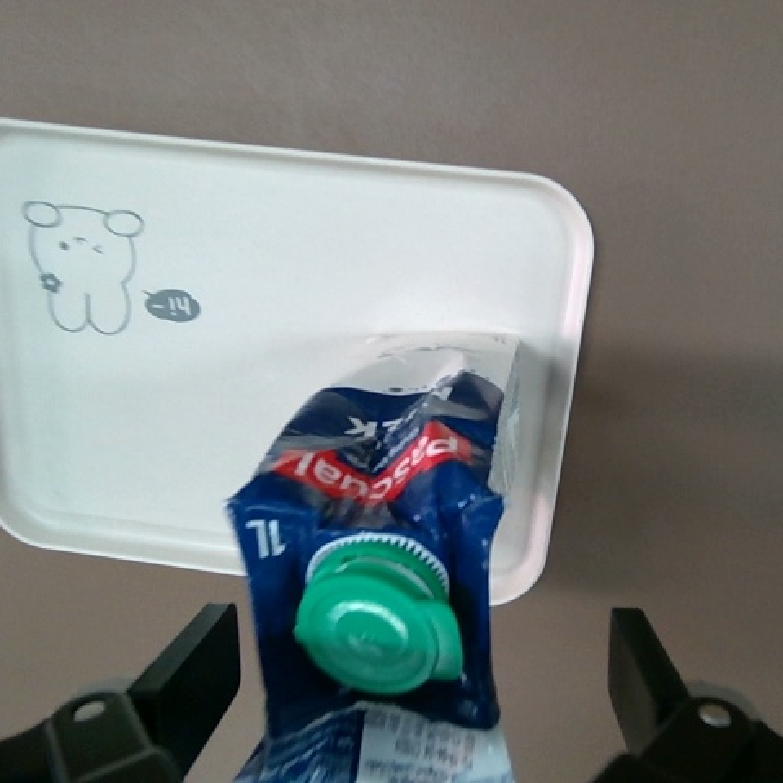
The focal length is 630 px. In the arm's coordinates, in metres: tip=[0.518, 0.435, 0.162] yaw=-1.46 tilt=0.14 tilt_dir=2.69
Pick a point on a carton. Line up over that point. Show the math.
Carton: at (387, 490)
Spot straight below the gripper: (430, 623)
Error right in the image ~ -0.009 m
Error up in the image ~ 0.037 m
Image right, in the arm's axes = (cos(yaw), sin(yaw)) = (cos(-1.46), sin(-1.46)) = (0.111, -0.994)
Image up, in the arm's axes = (-sin(yaw), cos(yaw)) = (0.994, 0.111)
Move = error right * image right + error up * image up = -0.009 * (0.111, -0.994) + 0.037 * (0.994, 0.111) = (0.036, 0.013) m
New position = tip + move = (0.518, 0.435) + (0.036, 0.013) = (0.554, 0.448) m
Length of the move = sqrt(0.036**2 + 0.013**2) = 0.038 m
Lined up to begin with (within 0.02 m)? 0.038 >= 0.02, so no
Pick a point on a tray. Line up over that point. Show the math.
Tray: at (273, 327)
Spot straight below the gripper: (430, 623)
Error right in the image ~ -0.099 m
Error up in the image ~ 0.056 m
Image right, in the arm's axes = (cos(yaw), sin(yaw)) = (cos(-1.46), sin(-1.46)) = (0.111, -0.994)
Image up, in the arm's axes = (-sin(yaw), cos(yaw)) = (0.994, 0.111)
Move = error right * image right + error up * image up = -0.099 * (0.111, -0.994) + 0.056 * (0.994, 0.111) = (0.045, 0.105) m
New position = tip + move = (0.518, 0.435) + (0.045, 0.105) = (0.563, 0.540) m
Length of the move = sqrt(0.045**2 + 0.105**2) = 0.114 m
Lined up to begin with (within 0.02 m)? 0.114 >= 0.02, so no
